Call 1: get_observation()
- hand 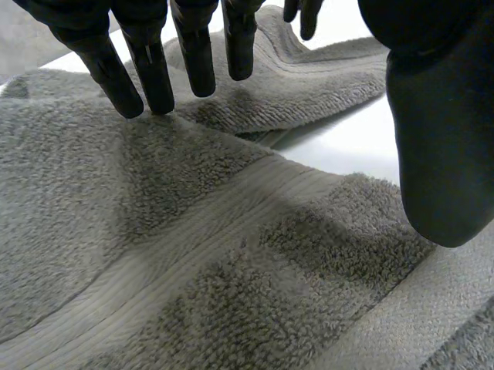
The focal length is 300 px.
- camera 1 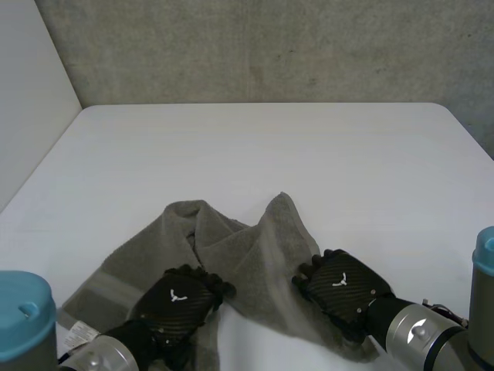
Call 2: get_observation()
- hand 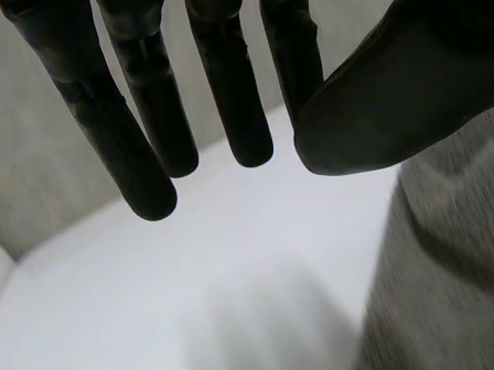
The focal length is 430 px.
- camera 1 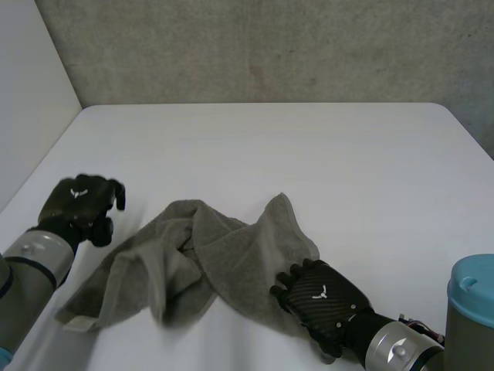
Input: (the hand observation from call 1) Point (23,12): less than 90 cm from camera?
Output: yes
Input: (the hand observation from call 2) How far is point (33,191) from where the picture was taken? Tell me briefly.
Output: 69.2 cm, roughly.
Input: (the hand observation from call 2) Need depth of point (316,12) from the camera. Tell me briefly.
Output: Looks like 72.6 cm.
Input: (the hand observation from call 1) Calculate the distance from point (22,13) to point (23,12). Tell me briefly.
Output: About 0.3 cm, straight-line.
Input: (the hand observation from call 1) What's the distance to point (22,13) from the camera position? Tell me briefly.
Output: Close to 63.1 cm.
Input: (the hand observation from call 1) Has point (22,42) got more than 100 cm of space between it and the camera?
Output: no
